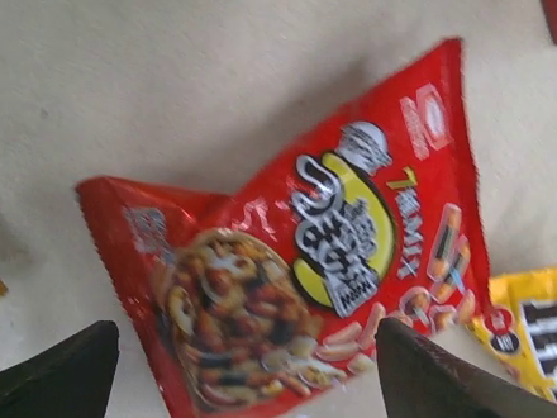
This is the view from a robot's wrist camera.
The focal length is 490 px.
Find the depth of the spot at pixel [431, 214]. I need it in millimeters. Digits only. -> 170
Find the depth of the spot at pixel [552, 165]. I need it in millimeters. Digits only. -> 233
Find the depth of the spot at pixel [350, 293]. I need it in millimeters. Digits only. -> 161
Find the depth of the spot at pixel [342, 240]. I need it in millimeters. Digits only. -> 156
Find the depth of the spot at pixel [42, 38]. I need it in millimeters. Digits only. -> 160
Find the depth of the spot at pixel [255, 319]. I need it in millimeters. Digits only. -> 154
